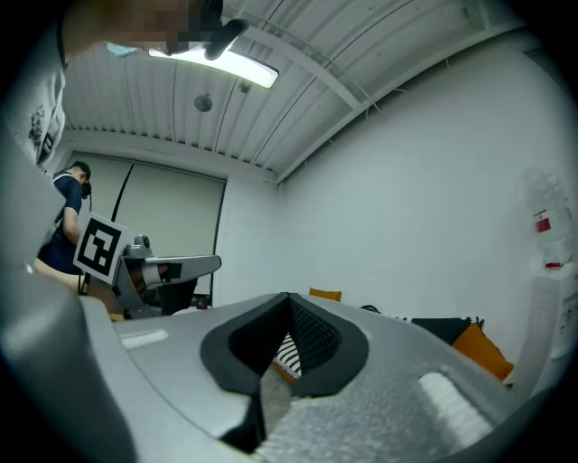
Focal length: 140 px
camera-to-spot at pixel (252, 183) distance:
236 centimetres
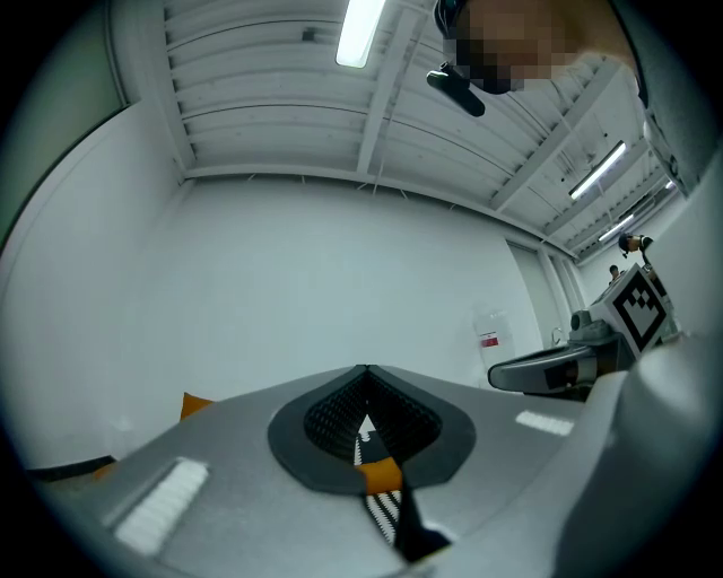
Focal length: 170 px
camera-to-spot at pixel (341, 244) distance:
129 centimetres
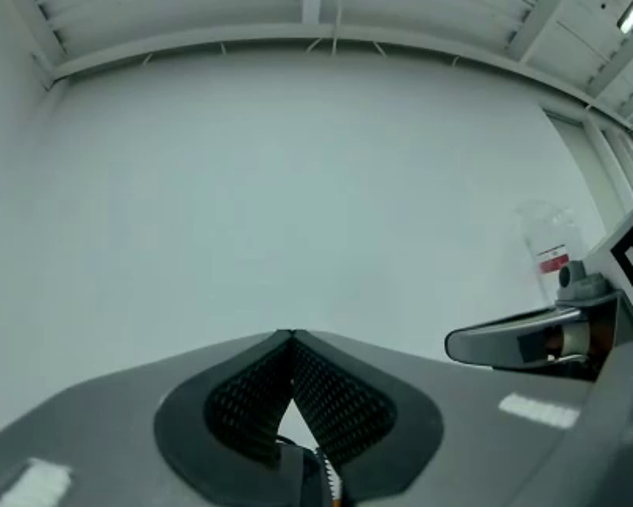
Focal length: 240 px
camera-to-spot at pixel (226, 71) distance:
109 centimetres
